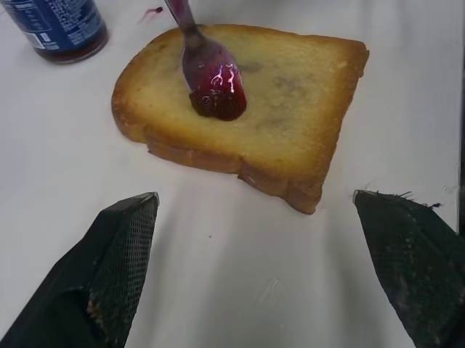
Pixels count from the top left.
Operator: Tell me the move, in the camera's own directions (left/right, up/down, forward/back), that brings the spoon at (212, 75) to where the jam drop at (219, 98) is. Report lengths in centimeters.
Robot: 0.3 to the right, 1.0 down, 0.3 forward
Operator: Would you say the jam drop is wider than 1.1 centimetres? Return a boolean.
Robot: true
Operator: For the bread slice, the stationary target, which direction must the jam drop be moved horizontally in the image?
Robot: right
